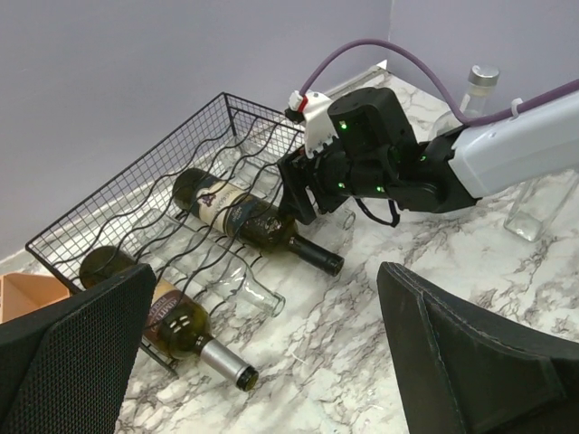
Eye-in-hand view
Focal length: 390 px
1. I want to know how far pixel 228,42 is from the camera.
I'd estimate 66.5 centimeters.
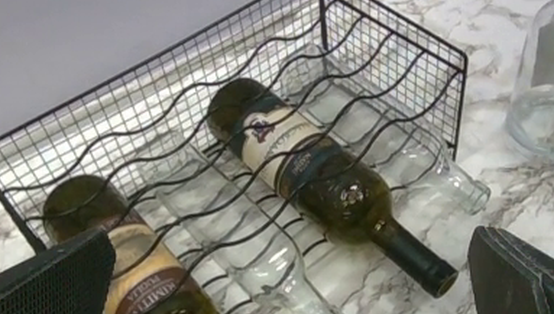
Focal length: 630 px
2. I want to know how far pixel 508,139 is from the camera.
I'd estimate 65.5 centimeters.
